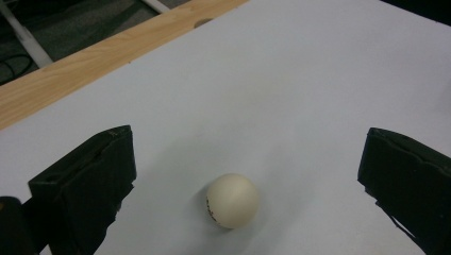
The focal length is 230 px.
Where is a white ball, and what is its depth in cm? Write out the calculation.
Pixel: (232, 201)
Edge pixels: (220, 176), (244, 225)
Apparent size = √((244 − 220)² + (225 − 176)²) = 55 px
Actual size ≈ 3.8 cm
Depth = focal length × actual size ÷ apparent size = 230 × 3.8 ÷ 55 = 15.9 cm
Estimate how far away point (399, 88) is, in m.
0.28
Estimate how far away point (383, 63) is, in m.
0.30
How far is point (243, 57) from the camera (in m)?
0.30
